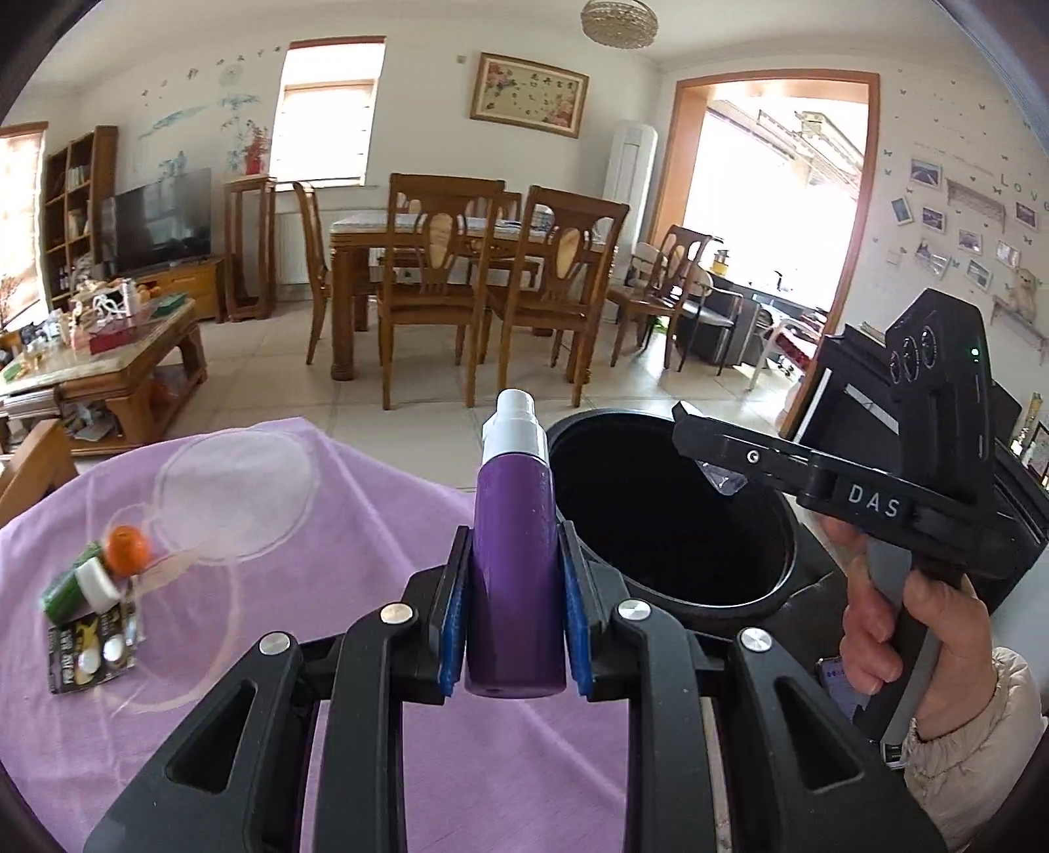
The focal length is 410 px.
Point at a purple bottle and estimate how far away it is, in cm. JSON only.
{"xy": [513, 571], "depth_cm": 9.6}
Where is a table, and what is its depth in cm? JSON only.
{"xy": [328, 547], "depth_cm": 24.7}
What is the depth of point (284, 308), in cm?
275.2
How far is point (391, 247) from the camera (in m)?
1.362
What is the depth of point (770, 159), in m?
3.185
